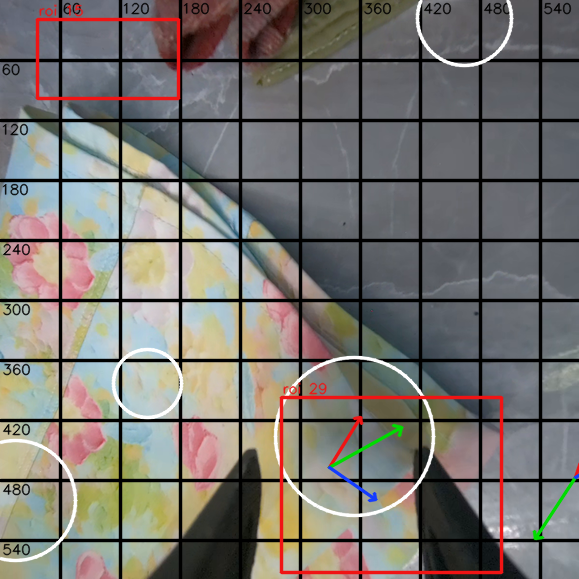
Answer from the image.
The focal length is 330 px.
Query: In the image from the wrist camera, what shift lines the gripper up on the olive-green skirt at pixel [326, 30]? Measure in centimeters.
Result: Left: 0.2 centimetres and up: 11.2 centimetres
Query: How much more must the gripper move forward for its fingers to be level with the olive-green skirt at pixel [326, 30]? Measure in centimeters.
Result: 9.4 centimetres
